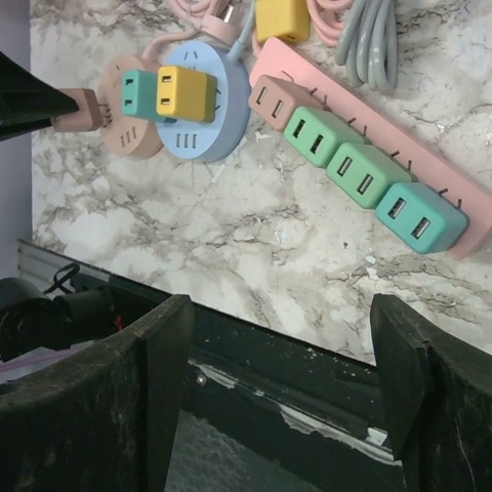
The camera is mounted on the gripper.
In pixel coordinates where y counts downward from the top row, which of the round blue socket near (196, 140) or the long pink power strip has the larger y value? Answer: the round blue socket
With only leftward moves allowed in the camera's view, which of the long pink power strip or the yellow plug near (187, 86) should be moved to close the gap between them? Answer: the long pink power strip
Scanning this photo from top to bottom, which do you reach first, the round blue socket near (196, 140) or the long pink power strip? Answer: the long pink power strip
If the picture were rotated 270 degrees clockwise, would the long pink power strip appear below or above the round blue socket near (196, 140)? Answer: above
